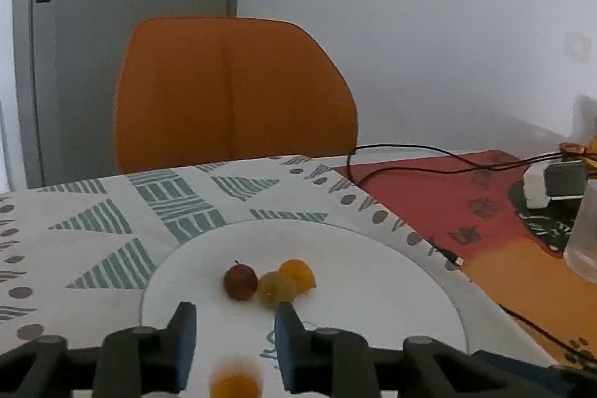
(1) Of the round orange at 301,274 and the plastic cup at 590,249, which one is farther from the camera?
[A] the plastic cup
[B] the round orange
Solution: [A]
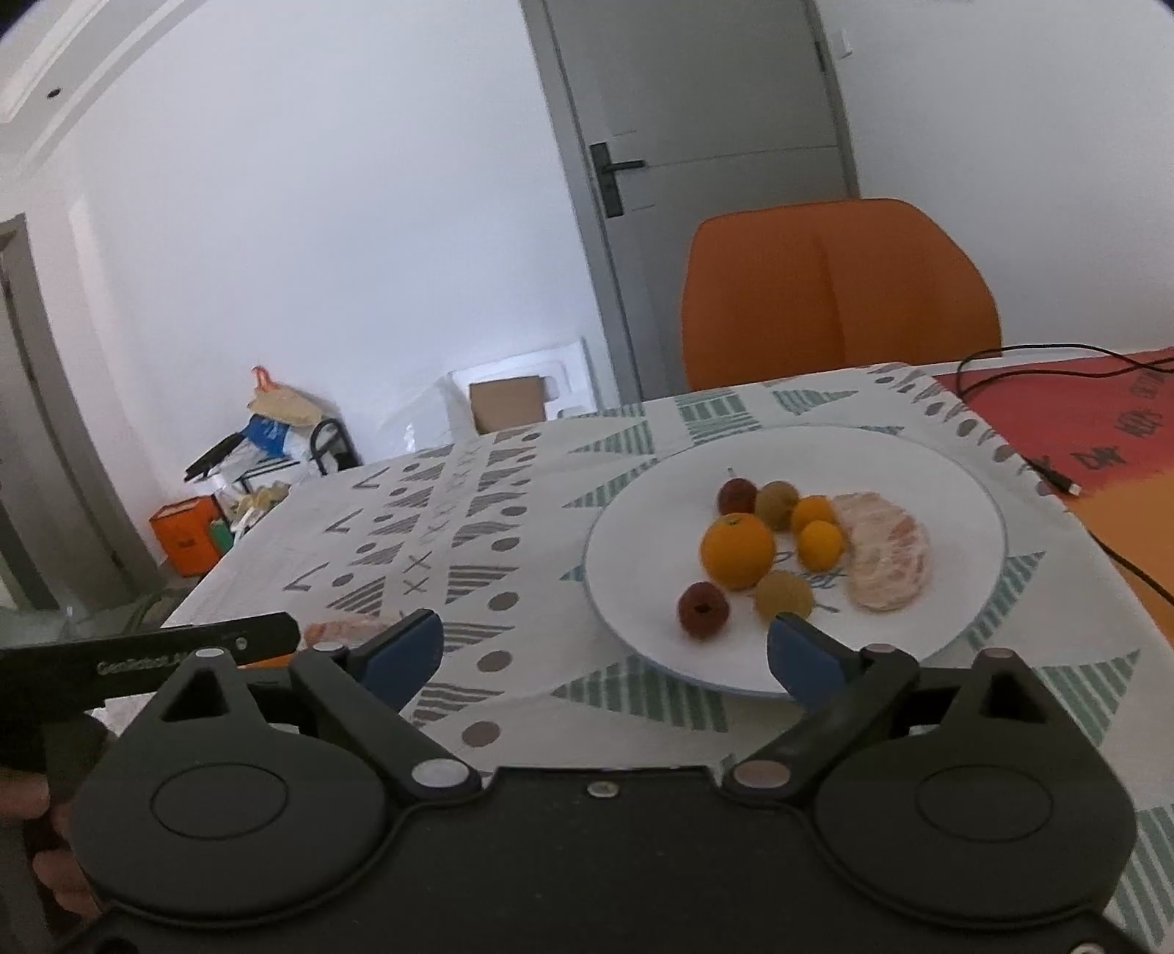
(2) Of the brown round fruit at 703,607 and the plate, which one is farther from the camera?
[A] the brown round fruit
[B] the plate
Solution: [B]
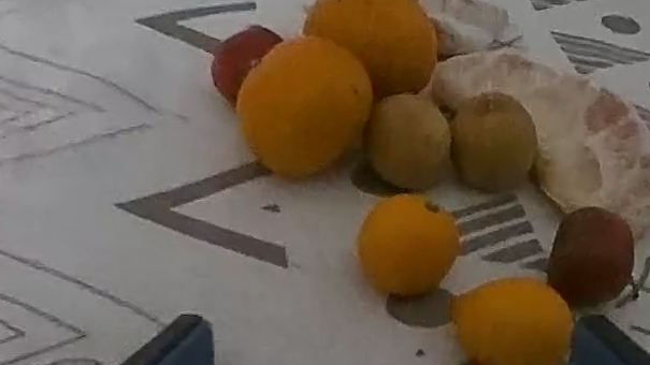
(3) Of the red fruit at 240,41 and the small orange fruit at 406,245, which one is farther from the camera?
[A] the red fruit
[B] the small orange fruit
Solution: [A]
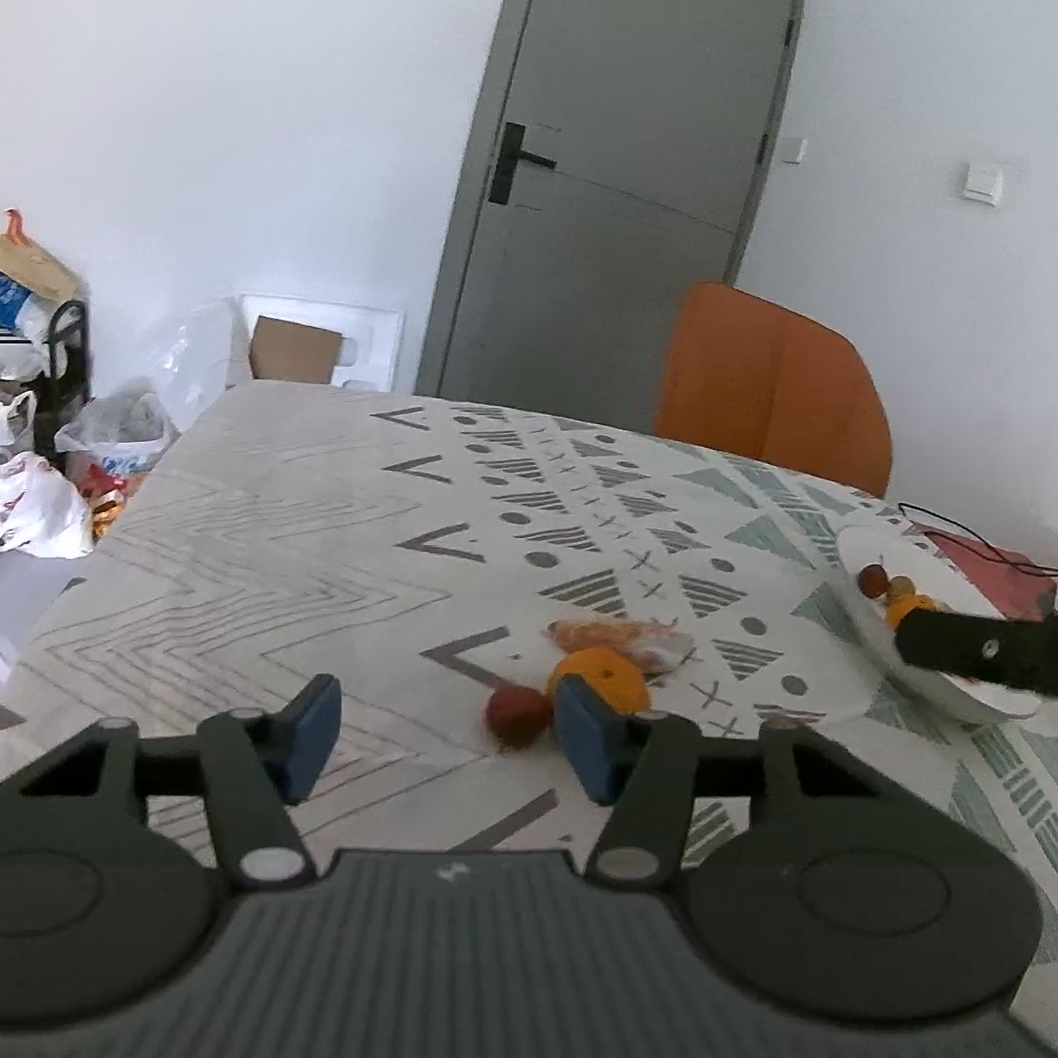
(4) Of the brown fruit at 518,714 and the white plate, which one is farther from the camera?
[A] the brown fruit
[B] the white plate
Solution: [B]
